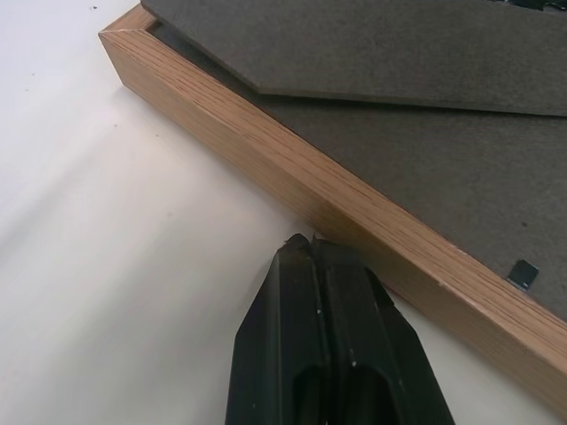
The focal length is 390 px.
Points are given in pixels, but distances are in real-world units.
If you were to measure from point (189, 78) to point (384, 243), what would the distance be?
6.0 cm

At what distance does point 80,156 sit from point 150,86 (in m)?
0.033

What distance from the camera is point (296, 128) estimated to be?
0.305 feet

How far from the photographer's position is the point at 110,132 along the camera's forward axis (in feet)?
0.381

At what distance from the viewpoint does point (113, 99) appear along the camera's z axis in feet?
0.395

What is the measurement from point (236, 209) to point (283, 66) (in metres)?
0.040

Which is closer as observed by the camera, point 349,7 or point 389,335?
point 389,335

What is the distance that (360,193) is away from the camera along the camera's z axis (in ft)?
0.275

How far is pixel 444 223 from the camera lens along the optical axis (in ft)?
0.286

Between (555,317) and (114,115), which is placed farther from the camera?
(114,115)

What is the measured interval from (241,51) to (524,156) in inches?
3.02

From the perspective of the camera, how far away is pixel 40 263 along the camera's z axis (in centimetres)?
10.0

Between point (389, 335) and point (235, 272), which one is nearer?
point (389, 335)

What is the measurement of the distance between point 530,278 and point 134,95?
0.119 metres

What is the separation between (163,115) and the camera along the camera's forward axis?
4.64 inches

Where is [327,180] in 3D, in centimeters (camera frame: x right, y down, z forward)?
(1.0, -0.7, 8.4)

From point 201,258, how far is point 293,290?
42 millimetres

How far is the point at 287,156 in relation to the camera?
0.086 m

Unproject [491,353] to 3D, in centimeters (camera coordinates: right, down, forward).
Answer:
(4.7, 3.2, 8.6)

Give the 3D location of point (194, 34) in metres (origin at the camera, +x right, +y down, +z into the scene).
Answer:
(-0.022, -0.045, 0.096)

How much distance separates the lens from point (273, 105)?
9.5cm
